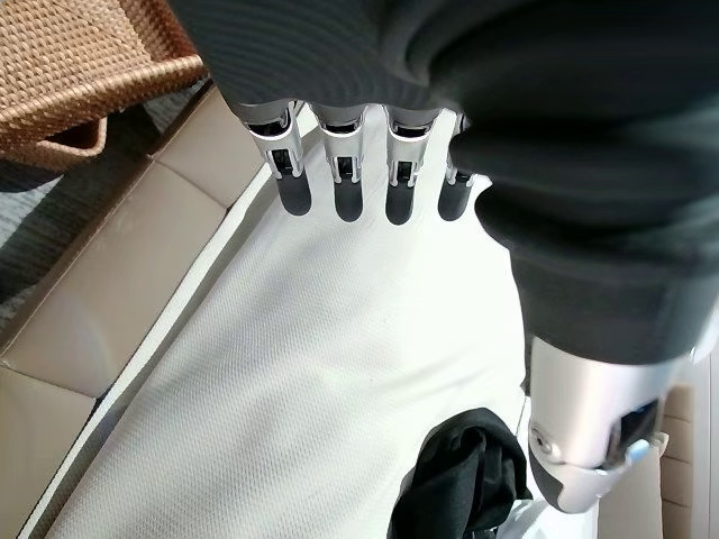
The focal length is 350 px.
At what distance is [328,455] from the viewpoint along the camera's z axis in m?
0.243

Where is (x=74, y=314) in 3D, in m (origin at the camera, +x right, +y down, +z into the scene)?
(-0.223, 0.020, 0.266)

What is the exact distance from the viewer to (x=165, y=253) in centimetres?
30.5

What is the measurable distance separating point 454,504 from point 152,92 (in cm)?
45.4

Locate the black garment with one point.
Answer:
(466,473)

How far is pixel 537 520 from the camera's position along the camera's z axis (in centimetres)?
32.0

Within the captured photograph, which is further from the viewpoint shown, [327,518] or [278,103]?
[327,518]

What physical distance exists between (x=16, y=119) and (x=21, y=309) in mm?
151

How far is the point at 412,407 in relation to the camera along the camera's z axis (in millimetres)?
286

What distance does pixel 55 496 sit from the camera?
242 mm

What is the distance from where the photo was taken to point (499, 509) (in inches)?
12.19

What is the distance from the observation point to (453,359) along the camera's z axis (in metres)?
0.324

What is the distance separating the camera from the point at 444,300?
32.1cm

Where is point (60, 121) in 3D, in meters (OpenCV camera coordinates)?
(-0.250, -0.136, 0.282)

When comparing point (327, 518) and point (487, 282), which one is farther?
point (487, 282)

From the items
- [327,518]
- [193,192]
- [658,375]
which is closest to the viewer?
[658,375]

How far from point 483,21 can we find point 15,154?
45.0 centimetres

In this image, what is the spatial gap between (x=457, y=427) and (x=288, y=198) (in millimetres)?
261
